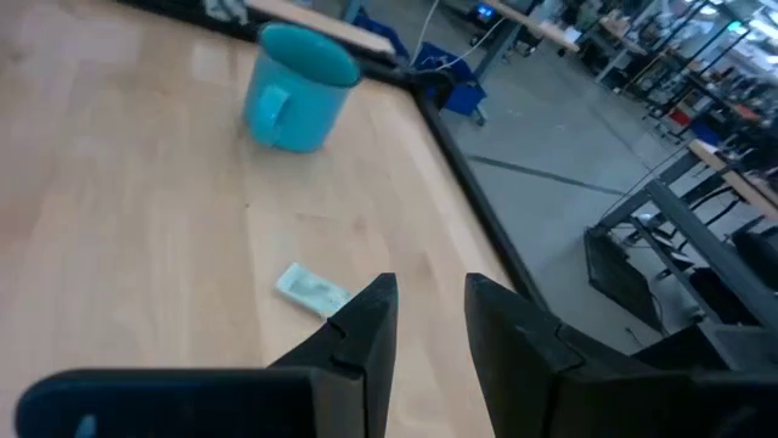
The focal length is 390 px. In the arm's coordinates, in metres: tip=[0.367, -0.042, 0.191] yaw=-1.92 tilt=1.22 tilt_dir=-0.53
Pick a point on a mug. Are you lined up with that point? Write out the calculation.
Mug: at (314, 86)
Where the gripper would land if lowered vertically: below the picture
Gap right in the picture ≈ -0.044 m
Gap up in the picture ≈ 0.290 m
Picture right, in the arm's axes = (cos(yaw), sin(yaw)) = (cos(-1.92), sin(-1.92)) = (-0.342, -0.940)
Picture up, in the arm's axes = (-sin(yaw), cos(yaw)) = (0.940, -0.342)
Move = gap right · picture right + gap up · picture up = -0.044 · (-0.342, -0.940) + 0.290 · (0.940, -0.342) = (0.288, -0.058) m
New position = tip + move = (0.367, -0.042) + (0.288, -0.058) = (0.655, -0.100) m
Length of the move = √(0.288² + (-0.058)²) = 0.294 m
Lined up (within 0.02 m)? 0.294 ≥ 0.02, so no
